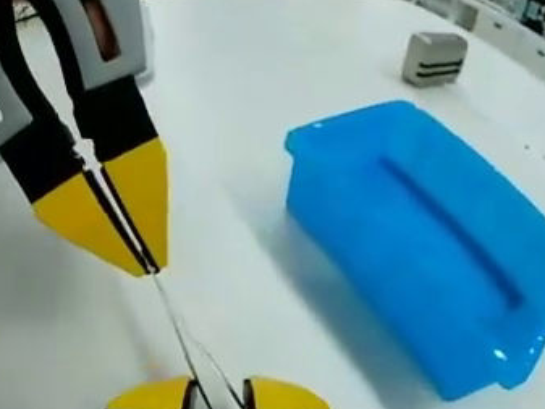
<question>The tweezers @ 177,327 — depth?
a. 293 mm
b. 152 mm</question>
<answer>b</answer>
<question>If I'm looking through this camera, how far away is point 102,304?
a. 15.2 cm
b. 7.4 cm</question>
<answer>a</answer>
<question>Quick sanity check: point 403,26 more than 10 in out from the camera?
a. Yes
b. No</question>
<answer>a</answer>
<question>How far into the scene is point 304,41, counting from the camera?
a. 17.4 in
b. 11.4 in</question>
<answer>a</answer>
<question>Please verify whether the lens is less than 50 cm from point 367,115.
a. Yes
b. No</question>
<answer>a</answer>
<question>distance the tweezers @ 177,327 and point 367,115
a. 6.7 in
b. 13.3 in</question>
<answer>a</answer>
